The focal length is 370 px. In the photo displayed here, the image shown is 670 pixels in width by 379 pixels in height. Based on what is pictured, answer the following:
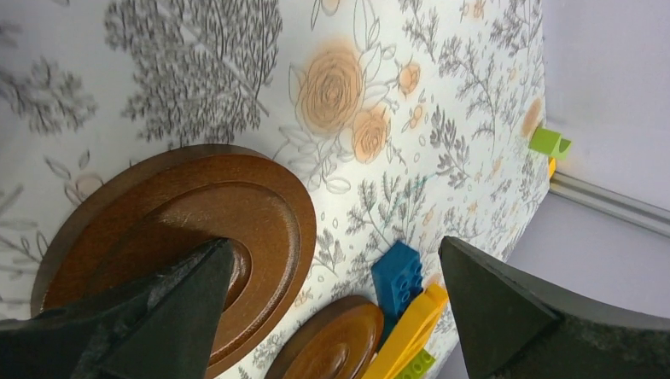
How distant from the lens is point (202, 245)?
0.425ft

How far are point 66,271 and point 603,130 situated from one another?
1.658 ft

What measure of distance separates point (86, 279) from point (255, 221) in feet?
0.20

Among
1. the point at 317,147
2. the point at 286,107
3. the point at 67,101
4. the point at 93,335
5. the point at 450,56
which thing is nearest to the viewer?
the point at 93,335

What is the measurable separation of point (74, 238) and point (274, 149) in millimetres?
77

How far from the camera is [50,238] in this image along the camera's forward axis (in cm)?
10.8

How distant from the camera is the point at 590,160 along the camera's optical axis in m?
0.50

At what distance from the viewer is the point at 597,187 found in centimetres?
54.7

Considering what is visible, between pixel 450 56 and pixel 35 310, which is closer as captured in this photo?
pixel 35 310

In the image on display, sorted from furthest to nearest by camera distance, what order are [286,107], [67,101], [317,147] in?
[317,147], [286,107], [67,101]

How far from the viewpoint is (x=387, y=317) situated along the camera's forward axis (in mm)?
283

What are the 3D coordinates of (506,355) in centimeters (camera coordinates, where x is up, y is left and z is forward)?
(-4.1, -4.3, 9.0)

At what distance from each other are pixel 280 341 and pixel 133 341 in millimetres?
149

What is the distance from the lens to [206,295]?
0.12 meters

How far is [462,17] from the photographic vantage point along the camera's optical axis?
21.5 cm

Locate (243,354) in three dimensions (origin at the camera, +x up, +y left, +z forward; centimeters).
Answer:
(-8.0, 4.4, 17.8)

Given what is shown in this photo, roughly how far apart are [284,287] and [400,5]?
0.478 feet

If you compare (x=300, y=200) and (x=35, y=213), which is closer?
(x=35, y=213)

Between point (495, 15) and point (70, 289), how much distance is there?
269 mm

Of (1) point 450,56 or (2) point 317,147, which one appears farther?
(1) point 450,56

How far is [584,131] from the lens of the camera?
1.451 feet

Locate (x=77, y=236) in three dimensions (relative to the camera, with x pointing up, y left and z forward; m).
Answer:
(-0.013, 0.073, 0.104)

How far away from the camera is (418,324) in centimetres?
26.2
